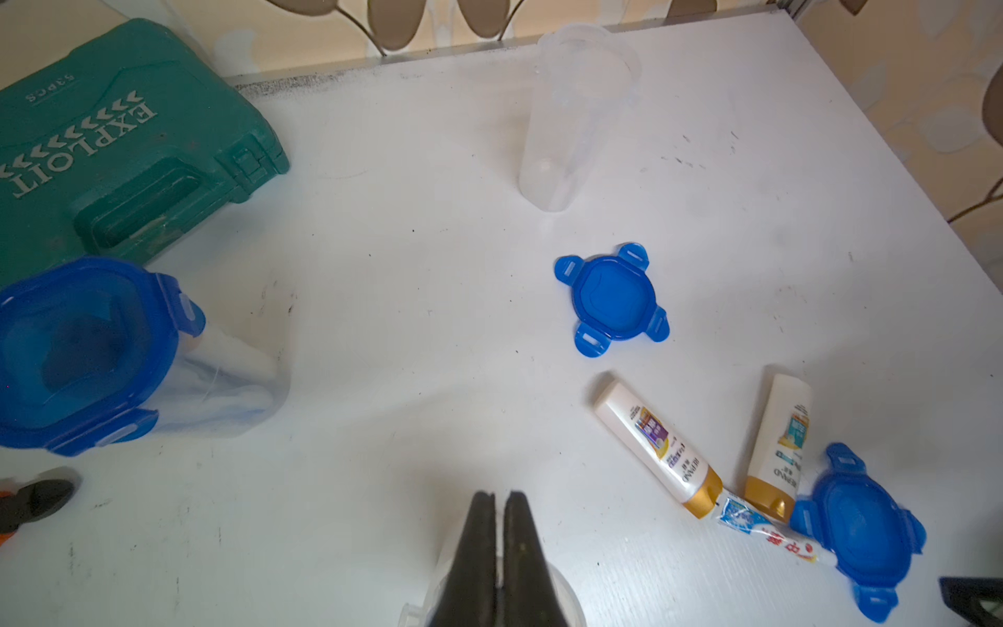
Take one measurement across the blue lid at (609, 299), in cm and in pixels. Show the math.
Real size ~ 8.6 cm
Opposite edges: (574, 310), (652, 287)
Size in pixels = sqrt((652 - 574)**2 + (310 - 287)**2) = 81 px
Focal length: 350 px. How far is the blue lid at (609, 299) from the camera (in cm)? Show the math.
Distance = focal length * real size / size in pixels = 350 * 8.6 / 81 = 37.2 cm
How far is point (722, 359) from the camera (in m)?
0.351
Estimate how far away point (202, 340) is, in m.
0.201
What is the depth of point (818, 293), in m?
0.388
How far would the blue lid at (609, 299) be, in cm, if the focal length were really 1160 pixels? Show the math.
Distance = focal length * real size / size in pixels = 1160 * 8.6 / 81 = 123.2 cm
